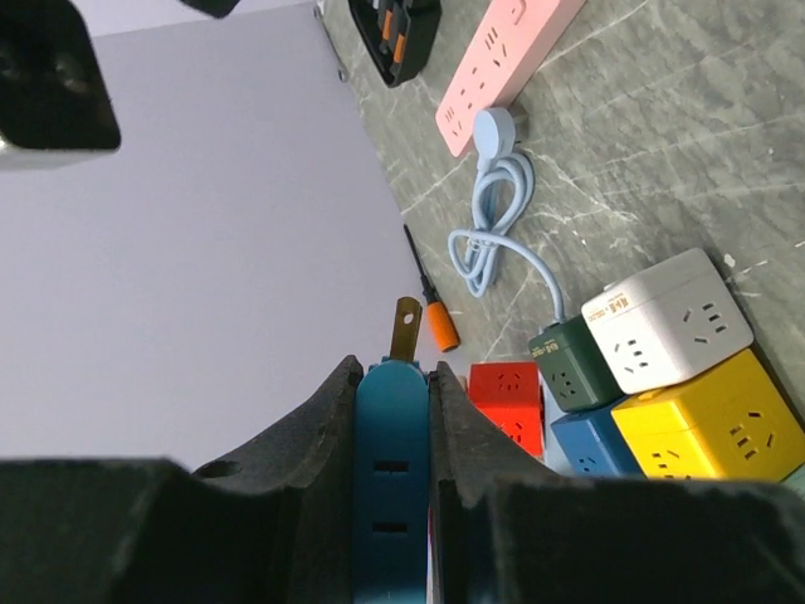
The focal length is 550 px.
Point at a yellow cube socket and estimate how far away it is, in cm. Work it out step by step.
Position in the image: (712, 427)
Edge pixels: (640, 465), (785, 405)
Apparent span = sqrt((785 - 640)^2 + (465 - 405)^2) = 157 px
Physical span ≈ 7.7 cm
Depth = focal length * physical span / apparent span = 550 * 7.7 / 157 = 27.0 cm
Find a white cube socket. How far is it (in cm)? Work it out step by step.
Position in the image: (667, 324)
Edge pixels: (604, 357), (727, 292)
Apparent span = sqrt((727 - 604)^2 + (357 - 292)^2) = 139 px
Physical span ≈ 7.1 cm
Depth = focal length * physical span / apparent span = 550 * 7.1 / 139 = 28.1 cm
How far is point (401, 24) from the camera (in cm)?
49.4
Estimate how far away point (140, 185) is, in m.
0.69
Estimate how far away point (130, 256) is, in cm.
66.1
